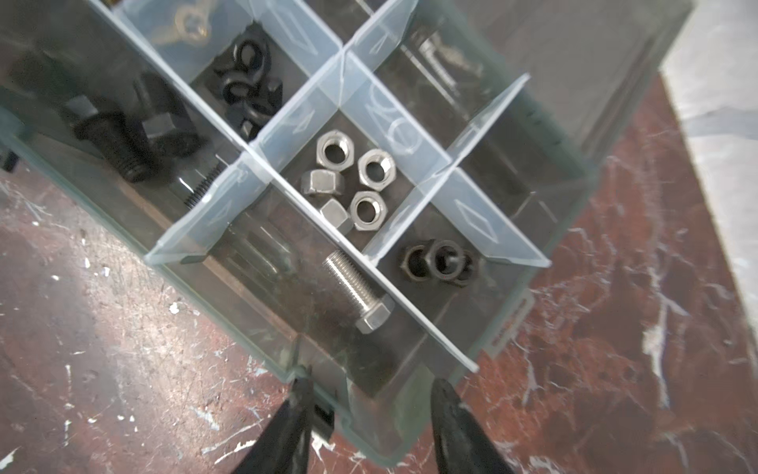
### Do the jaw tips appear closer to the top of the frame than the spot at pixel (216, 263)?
no

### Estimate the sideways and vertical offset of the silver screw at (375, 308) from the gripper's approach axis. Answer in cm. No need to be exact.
right by 1 centimetre, down by 2 centimetres

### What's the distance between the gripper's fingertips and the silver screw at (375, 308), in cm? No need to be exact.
7 centimetres

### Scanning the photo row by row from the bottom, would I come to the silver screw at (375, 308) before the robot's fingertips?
no

